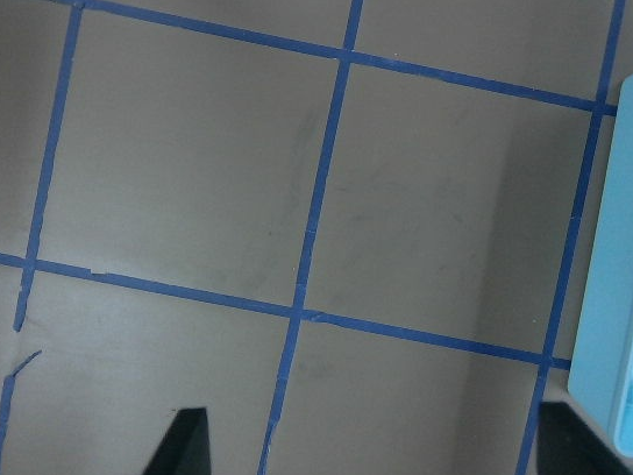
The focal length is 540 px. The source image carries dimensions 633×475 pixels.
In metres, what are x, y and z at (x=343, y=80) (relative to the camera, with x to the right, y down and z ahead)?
(0.025, -0.142, 0.487)

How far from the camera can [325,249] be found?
49.9 cm

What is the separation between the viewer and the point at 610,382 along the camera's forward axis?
16.94 inches

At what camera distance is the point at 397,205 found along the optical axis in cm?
49.6

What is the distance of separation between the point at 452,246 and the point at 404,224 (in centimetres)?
4.9

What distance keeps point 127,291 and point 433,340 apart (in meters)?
0.286

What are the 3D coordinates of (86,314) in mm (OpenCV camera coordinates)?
(-211, 71, 505)

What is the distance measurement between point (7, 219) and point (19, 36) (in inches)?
6.48

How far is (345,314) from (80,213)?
25.8 centimetres

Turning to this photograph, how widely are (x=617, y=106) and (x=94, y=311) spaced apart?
20.31 inches

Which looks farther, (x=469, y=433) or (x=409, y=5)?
(x=469, y=433)

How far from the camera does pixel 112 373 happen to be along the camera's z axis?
1.670ft

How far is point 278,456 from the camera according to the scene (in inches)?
20.28

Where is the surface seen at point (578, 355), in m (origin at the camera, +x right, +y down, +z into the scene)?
(0.240, 0.108, 0.493)

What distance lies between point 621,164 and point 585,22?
0.136m

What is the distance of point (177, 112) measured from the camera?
48.9 centimetres

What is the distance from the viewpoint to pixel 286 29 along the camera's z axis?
48.3 cm

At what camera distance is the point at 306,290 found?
502 millimetres

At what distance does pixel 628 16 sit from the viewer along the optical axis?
481mm
